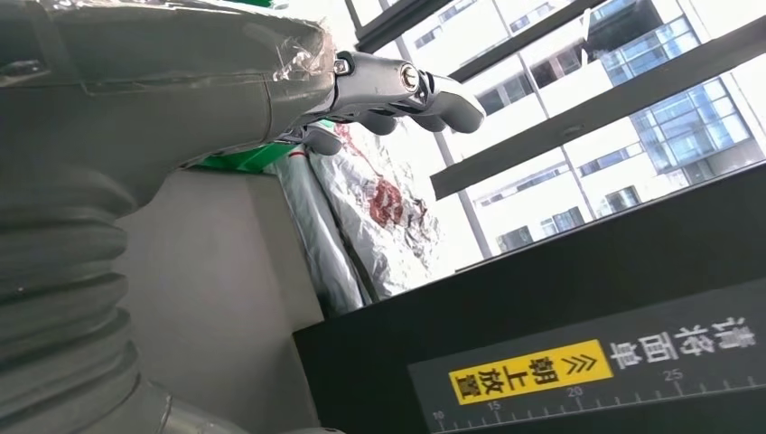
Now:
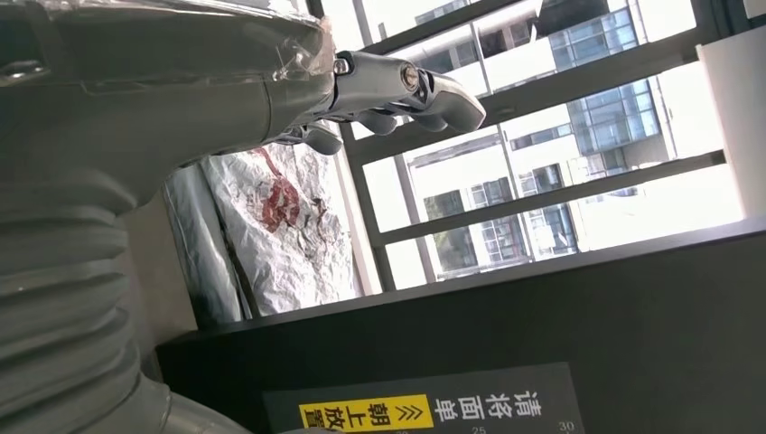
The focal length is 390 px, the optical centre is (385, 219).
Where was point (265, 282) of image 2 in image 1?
[383, 273]
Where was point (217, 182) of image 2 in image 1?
[330, 180]
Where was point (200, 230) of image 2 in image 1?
[318, 226]
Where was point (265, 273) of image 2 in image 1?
[382, 264]
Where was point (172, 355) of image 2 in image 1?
[309, 339]
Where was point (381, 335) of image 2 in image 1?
[536, 281]
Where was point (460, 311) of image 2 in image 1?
[626, 239]
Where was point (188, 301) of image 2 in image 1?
[314, 294]
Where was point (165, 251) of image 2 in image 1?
[291, 245]
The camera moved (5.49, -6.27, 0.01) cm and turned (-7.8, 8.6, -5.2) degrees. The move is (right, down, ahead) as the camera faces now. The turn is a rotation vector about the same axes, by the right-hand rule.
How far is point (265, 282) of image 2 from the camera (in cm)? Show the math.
In image 1: (383, 273)
Lens distortion: small
With the camera's turn undone = (383, 273) rotated by (7.8, -8.6, 5.2) degrees = (322, 217)
Disparity in y = 217 - 282 = -65 px
Pixels from centre = 217 - 219 = -2 px
Depth = (focal length × move down - pixels from centre × move ahead) / disparity = (390 × (-6.27) - (-2) × 0.01) / (-65) = (-2445.3 - (-0.02)) / (-65) = -2445.28 / (-65) = 37.6 cm
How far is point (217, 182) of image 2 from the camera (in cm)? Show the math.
In image 1: (330, 180)
Lens distortion: small
With the camera's turn undone = (330, 180) rotated by (7.8, -8.6, 5.2) degrees = (273, 115)
Disparity in y = 115 - 182 = -67 px
Pixels from centre = 115 - 219 = -104 px
Depth = (focal length × move down - pixels from centre × move ahead) / disparity = (390 × (-6.27) - (-104) × 0.01) / (-67) = (-2445.3 - (-1.04)) / (-67) = -2444.26 / (-67) = 36.5 cm
